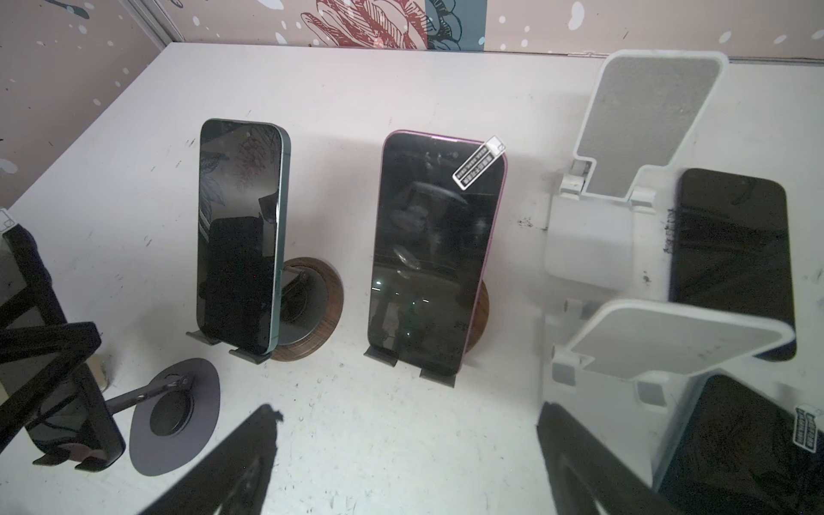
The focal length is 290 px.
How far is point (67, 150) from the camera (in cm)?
46.1
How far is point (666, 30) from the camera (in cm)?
34.7
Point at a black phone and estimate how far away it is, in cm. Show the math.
Position in the image: (436, 220)
Endpoints: (414, 364), (447, 137)
Apparent size = √((447 - 414)² + (364 - 137)²) = 229 px
Real size ≈ 14.3 cm
Distance from the camera = focal length · real size / apparent size = 290 · 14.3 / 229 = 18.1 cm
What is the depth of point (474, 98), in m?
0.36
